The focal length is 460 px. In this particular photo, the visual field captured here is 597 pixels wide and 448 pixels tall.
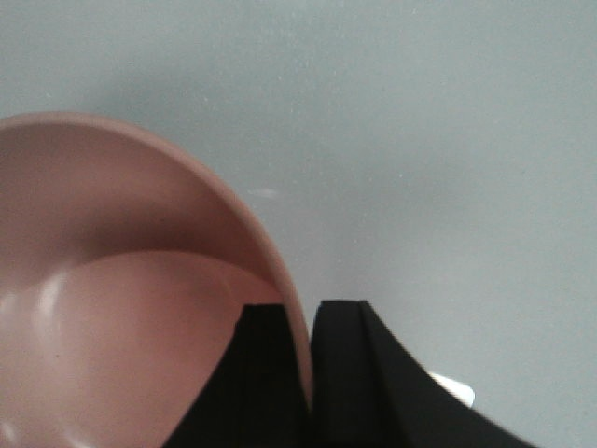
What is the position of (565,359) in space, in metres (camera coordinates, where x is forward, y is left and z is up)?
(0.207, -0.120, -0.065)

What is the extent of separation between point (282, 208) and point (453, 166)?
0.273 ft

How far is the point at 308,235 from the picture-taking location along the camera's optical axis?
0.725ft

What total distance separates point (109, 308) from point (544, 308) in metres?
0.182

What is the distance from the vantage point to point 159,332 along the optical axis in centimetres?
15.5

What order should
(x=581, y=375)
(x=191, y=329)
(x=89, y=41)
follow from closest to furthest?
(x=191, y=329) → (x=581, y=375) → (x=89, y=41)

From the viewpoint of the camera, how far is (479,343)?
21.1 centimetres

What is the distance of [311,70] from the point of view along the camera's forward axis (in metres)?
0.226

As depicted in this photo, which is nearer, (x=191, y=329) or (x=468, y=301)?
(x=191, y=329)

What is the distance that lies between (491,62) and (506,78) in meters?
0.011

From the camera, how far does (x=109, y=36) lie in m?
0.240

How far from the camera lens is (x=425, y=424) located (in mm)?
69

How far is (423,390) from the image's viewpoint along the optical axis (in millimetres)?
78

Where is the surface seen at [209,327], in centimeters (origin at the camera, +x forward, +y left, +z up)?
(15.4, 2.9, -3.8)

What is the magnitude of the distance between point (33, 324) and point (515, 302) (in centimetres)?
19.4

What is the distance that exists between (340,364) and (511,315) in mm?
149

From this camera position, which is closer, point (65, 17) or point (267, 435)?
point (267, 435)

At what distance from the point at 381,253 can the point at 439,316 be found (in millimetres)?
39

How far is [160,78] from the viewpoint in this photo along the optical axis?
235 mm

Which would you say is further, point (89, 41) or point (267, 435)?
point (89, 41)

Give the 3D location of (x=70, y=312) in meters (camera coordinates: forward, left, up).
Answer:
(0.152, 0.074, -0.033)

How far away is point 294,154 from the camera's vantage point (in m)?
0.224

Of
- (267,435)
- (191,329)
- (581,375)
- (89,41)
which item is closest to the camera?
(267,435)
